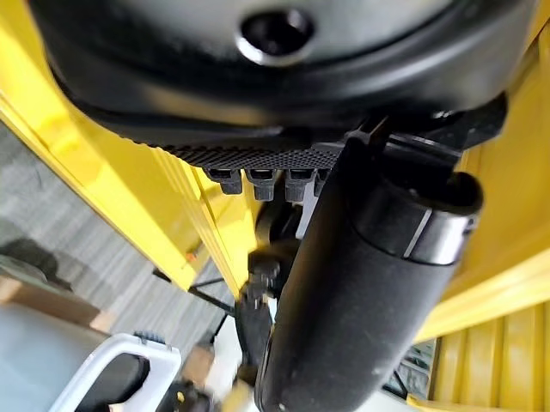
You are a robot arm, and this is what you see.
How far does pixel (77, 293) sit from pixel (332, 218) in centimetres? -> 110 centimeters
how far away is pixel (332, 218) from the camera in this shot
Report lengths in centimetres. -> 7 centimeters
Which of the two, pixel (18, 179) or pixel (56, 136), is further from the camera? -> Pixel (18, 179)
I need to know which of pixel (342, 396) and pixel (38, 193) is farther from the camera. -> Pixel (38, 193)
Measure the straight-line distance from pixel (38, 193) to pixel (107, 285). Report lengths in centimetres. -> 44 centimeters
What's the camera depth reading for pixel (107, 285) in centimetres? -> 97 centimeters
